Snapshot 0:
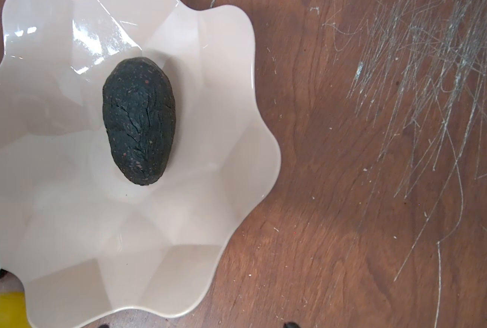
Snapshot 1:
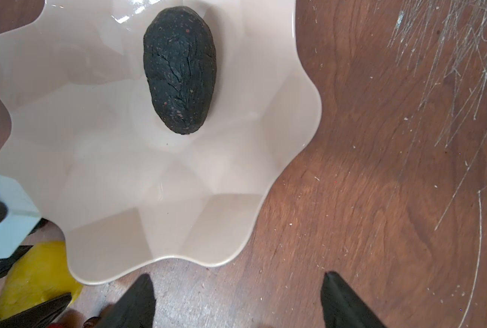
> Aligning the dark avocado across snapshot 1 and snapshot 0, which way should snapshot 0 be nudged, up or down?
Up.
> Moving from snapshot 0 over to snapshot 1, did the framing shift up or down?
Down.
